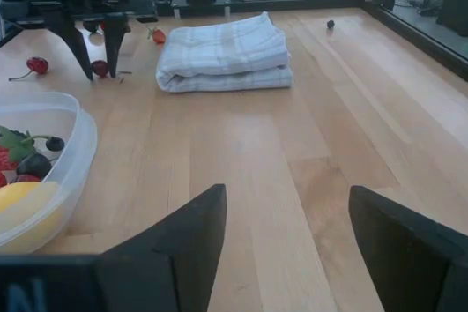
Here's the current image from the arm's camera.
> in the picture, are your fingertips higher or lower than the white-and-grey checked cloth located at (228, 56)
lower
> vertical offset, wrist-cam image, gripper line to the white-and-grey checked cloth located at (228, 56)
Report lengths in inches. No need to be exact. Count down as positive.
-2
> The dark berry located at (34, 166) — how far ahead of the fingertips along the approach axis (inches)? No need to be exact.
5
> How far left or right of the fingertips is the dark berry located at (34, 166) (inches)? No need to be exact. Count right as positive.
-8
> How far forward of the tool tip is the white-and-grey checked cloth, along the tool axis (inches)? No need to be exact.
11
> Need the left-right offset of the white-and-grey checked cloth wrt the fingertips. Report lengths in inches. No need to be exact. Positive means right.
-2
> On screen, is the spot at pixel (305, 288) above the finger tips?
no
